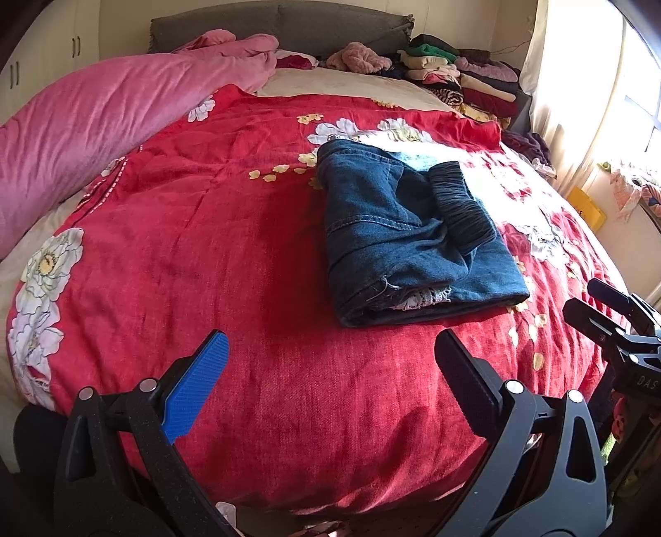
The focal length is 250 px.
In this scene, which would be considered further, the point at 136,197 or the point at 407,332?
the point at 136,197

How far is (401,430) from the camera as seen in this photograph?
132 millimetres

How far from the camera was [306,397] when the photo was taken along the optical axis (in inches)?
5.48

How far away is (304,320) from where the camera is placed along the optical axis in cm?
17.0

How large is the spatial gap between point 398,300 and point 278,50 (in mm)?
1948

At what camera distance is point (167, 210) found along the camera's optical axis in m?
0.225

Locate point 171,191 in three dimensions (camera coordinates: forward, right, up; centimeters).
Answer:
(25.2, -18.8, 8.6)

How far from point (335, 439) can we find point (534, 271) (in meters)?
0.282

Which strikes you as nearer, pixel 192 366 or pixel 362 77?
pixel 192 366

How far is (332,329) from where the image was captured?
16.8cm

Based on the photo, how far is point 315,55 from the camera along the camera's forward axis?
141.1 centimetres

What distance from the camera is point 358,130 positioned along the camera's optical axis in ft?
1.327

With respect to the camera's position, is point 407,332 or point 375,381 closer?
point 375,381

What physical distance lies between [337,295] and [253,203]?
14.4 cm

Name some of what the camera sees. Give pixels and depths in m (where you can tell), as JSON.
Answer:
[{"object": "pink duvet", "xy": [103, 123]}, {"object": "red floral bedspread", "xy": [206, 256], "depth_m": 0.191}]

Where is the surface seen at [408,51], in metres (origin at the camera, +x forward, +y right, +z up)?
(1.386, 0.609, 1.649)

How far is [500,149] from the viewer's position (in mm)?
540

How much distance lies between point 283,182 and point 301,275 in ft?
0.423
